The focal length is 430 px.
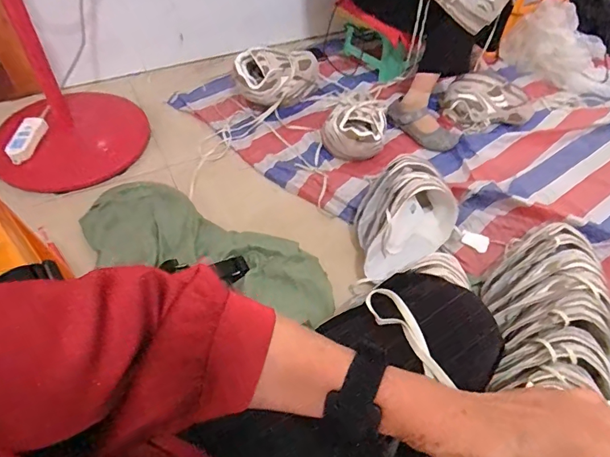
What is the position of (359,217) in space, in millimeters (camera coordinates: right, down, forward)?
(132, -25, 1019)

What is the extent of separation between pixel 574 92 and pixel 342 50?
85.6 cm

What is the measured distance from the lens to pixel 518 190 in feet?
3.84

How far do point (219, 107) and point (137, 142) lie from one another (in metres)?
0.29

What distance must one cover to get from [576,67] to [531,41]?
181mm

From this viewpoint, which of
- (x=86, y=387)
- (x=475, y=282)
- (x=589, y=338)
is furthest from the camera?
(x=475, y=282)

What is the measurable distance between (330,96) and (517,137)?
2.041 ft

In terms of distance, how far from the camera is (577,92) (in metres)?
1.49

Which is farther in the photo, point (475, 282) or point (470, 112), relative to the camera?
point (470, 112)

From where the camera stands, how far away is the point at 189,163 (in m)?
1.28

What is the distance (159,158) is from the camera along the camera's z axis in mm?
1316

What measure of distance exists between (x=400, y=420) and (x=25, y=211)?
4.009 ft

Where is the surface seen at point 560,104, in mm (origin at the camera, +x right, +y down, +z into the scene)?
(881, -428, 1439)

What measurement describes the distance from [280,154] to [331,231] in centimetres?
32.6

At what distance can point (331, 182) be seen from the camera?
1.16 metres

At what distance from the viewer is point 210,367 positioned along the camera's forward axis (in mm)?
280

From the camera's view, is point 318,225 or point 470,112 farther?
point 470,112

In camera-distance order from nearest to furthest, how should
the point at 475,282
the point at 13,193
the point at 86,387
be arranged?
the point at 86,387
the point at 475,282
the point at 13,193

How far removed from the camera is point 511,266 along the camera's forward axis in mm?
905

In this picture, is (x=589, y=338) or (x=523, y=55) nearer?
(x=589, y=338)

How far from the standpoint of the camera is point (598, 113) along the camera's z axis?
55.30 inches

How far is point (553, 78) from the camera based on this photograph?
1515 mm

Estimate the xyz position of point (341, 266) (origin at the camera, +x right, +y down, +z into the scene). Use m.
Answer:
(0.090, 0.093, 1.031)
